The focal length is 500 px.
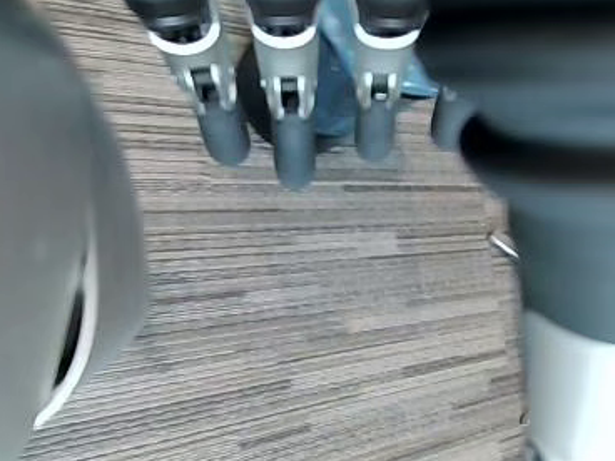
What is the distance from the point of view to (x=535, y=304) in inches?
2.40

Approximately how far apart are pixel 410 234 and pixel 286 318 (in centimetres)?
24.6

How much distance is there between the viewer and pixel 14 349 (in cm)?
9.6

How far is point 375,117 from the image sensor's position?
18.0 centimetres

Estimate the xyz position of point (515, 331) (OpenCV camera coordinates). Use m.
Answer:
(0.361, 0.175, 0.837)

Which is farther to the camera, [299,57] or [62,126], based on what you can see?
[299,57]

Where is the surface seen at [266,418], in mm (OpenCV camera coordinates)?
(-50, 237, 624)

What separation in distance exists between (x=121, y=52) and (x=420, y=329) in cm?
54.5

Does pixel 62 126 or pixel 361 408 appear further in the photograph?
pixel 361 408

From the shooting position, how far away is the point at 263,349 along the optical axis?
639mm

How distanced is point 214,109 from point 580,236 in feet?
0.45

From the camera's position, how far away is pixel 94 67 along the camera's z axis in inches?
24.31

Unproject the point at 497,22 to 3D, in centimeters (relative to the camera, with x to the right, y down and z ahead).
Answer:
(1.9, -2.1, 5.1)

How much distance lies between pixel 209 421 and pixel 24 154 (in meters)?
0.55

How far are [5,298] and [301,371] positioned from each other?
0.59 meters

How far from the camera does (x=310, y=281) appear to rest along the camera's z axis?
688 millimetres

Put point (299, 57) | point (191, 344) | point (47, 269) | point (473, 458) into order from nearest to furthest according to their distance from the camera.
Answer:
point (47, 269)
point (299, 57)
point (191, 344)
point (473, 458)

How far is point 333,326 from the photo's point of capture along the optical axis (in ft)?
2.27

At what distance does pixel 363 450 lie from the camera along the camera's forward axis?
2.211ft

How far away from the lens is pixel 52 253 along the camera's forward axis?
10.6 cm

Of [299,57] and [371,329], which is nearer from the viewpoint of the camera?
[299,57]

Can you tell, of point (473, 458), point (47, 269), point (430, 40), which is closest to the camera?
point (430, 40)

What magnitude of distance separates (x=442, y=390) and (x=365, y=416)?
0.14 meters
